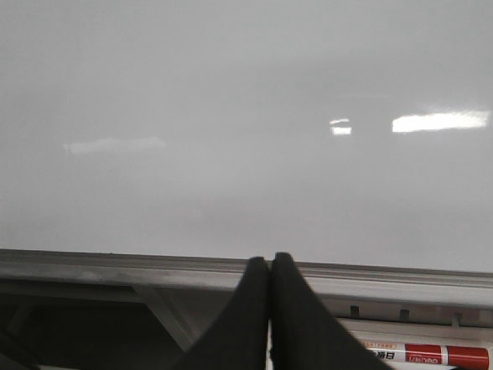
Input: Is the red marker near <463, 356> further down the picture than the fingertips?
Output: yes
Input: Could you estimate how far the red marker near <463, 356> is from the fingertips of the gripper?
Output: 29.1 centimeters
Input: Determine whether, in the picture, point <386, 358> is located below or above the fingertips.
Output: below
